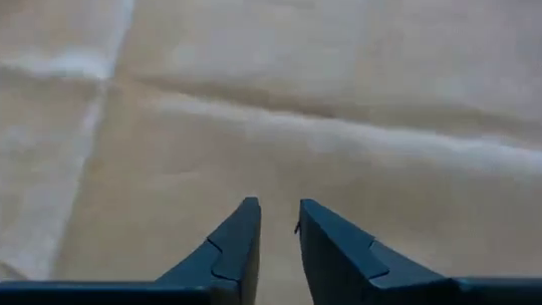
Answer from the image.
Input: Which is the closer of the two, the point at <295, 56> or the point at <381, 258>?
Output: The point at <381, 258>
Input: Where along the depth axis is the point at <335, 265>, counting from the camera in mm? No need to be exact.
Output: 70 mm
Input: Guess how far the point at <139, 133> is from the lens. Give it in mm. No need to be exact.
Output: 171 mm
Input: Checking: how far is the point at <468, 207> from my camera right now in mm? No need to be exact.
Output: 138 mm
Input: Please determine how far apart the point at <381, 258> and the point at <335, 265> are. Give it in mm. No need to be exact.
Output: 10 mm
